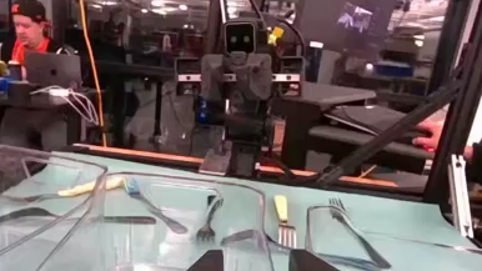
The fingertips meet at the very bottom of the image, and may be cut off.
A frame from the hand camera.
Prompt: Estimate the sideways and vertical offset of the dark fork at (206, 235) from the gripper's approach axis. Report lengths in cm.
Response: left by 2.6 cm, then down by 18.5 cm

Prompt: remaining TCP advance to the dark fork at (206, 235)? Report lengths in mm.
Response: 405 mm

